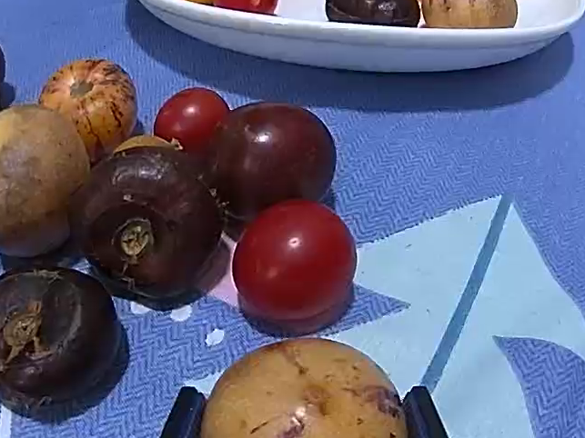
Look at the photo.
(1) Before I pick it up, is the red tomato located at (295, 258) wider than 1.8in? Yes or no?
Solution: No
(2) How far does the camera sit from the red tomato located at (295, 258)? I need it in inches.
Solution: It's 5.4in away.
